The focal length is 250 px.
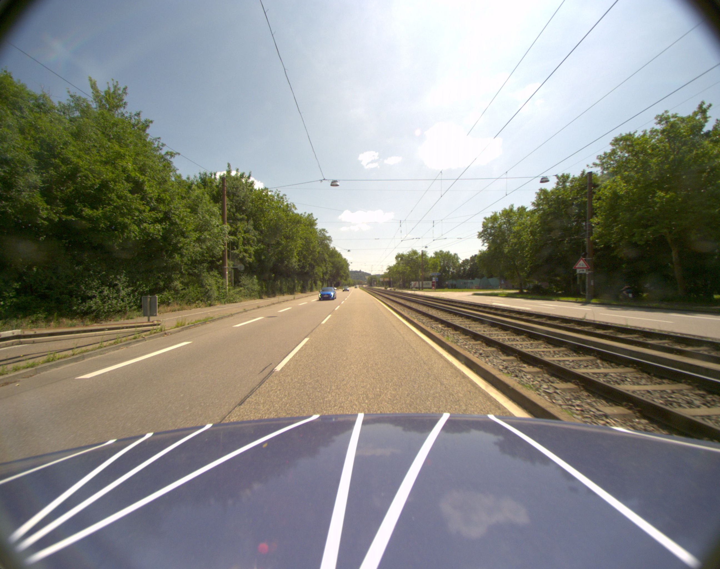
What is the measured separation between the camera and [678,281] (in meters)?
20.3

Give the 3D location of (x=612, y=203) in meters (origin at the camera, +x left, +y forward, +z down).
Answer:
(-20.29, 20.45, -6.76)

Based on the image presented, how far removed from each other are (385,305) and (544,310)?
10142mm

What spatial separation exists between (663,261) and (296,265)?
4293 centimetres

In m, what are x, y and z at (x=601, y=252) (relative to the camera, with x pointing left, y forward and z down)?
(-25.38, 26.76, -3.66)

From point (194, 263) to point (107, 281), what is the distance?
38.4 ft

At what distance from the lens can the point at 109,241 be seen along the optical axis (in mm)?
10306

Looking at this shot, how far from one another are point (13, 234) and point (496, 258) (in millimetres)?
48687

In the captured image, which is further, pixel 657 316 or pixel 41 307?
pixel 657 316

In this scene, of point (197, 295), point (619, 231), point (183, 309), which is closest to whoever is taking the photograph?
point (183, 309)

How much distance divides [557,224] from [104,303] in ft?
144

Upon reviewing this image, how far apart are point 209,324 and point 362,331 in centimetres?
816

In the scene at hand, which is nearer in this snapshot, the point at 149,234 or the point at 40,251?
the point at 40,251

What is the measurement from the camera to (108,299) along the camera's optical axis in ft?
37.0

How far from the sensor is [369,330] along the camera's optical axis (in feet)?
30.1

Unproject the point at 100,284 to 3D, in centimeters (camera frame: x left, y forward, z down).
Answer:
(1132, 1098, -13)

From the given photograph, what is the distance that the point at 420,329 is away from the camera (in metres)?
8.32

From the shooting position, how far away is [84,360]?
614cm

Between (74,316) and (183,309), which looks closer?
(74,316)

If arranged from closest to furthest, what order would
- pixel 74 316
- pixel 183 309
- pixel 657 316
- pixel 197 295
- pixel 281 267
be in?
pixel 74 316
pixel 657 316
pixel 183 309
pixel 197 295
pixel 281 267

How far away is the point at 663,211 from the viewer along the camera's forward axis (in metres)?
16.7

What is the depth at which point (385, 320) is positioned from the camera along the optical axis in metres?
11.4

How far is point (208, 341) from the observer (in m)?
8.37
